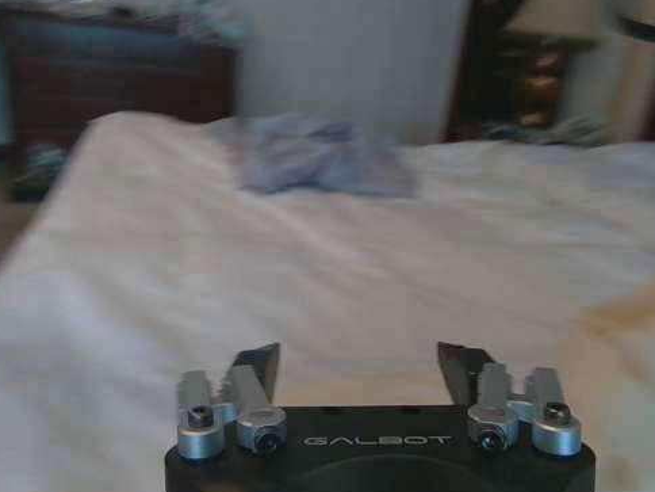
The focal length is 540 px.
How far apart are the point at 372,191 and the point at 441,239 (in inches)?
10.87

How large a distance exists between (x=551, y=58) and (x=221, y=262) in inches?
89.36

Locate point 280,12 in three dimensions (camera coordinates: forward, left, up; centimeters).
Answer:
(322.1, 28.2, 142.1)

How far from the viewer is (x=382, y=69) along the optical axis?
3.518 m

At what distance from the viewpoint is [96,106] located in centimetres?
273.4

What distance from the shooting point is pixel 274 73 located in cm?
334.4

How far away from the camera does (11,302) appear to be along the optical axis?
1.755ft

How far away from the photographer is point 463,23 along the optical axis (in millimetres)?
3525

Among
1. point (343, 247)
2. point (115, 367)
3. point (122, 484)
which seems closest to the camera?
point (122, 484)

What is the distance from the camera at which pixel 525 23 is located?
7.692 feet

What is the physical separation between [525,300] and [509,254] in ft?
0.510

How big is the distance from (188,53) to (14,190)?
110.5 cm

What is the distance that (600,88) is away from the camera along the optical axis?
2.407 m

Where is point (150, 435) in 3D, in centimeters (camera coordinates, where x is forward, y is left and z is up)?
(39.5, 13.0, -14.0)

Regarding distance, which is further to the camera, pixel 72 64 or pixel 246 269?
pixel 72 64

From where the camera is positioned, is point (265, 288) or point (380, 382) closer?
point (380, 382)

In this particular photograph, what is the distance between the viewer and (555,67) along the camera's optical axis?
2.428 m

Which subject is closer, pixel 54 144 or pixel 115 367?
pixel 115 367

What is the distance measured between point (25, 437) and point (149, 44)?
8.786 feet

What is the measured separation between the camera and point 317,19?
3.294 m

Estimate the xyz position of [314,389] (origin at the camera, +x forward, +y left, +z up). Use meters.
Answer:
(0.474, 0.011, -0.127)

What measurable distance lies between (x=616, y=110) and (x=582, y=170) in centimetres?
119.0

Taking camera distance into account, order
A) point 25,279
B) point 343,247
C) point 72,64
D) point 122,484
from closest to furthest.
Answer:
point 122,484 < point 25,279 < point 343,247 < point 72,64
